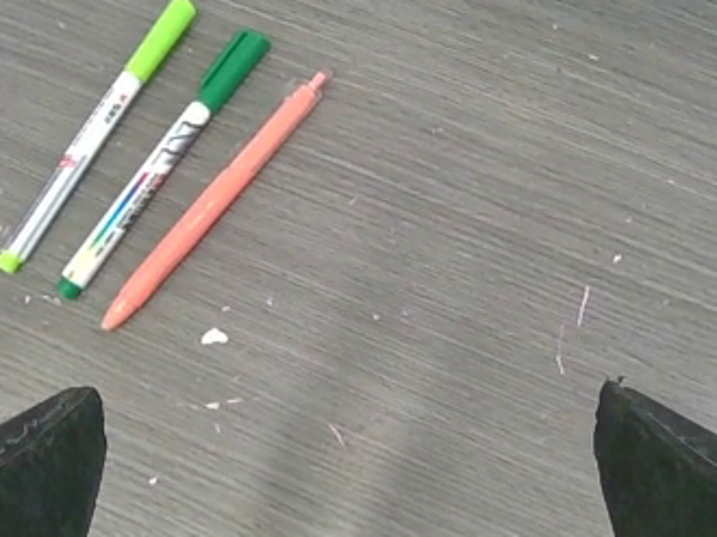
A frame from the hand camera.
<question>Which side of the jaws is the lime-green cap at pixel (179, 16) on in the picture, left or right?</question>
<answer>Left.</answer>
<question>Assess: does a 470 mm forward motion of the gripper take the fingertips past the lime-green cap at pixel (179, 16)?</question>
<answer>Yes.</answer>
